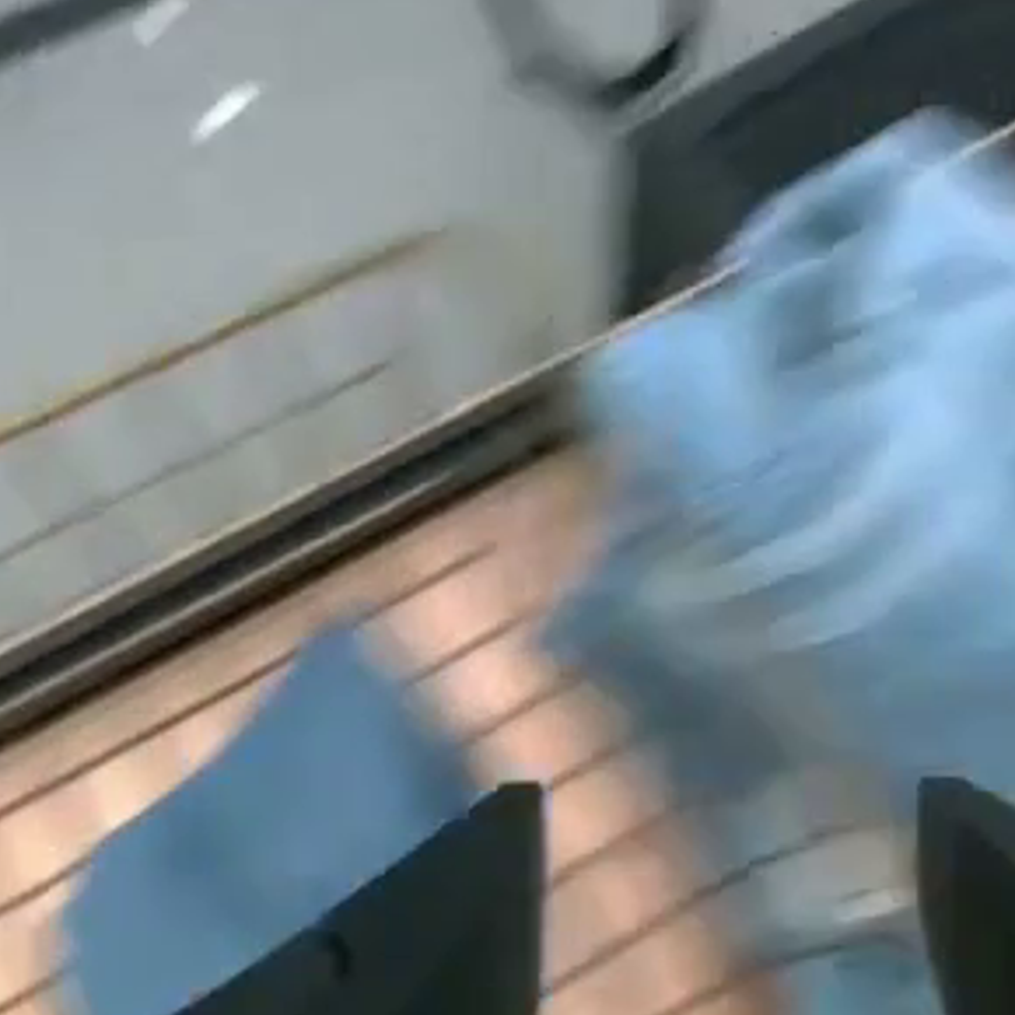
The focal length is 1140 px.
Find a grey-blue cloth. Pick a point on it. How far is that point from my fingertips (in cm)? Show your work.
Where the fingertips would meet: pixel (723, 819), depth ≈ 11.0 cm
Grey-blue cloth: pixel (243, 855), depth ≈ 29.1 cm
Forward = object depth - fingertip depth = 29.1 - 11.0 = 18.1 cm
Right of the fingertips ≈ -10.7 cm
Down from the fingertips ≈ 4.1 cm
Distance = √(forward² + right² + down²) = √(18.1² + (-10.7)² + 4.1²) = 21.4 cm
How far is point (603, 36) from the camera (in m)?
1.553
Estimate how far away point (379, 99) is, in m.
1.508
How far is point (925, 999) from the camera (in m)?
0.301
